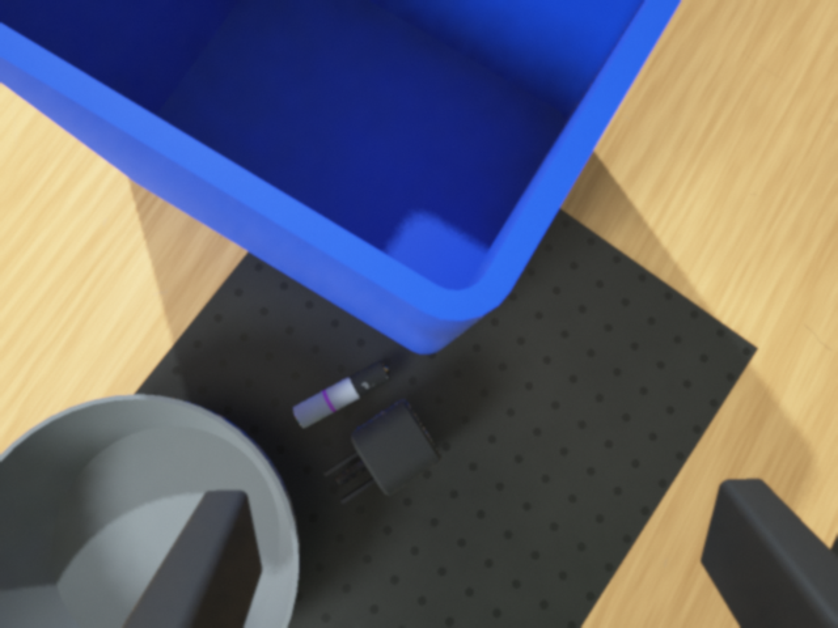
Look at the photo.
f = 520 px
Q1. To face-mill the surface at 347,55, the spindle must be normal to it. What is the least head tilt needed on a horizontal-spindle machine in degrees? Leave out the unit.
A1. 90

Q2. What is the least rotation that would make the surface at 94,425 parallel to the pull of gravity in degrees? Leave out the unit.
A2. 23

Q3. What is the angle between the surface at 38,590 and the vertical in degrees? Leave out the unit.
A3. 28

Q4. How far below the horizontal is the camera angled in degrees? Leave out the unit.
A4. 83

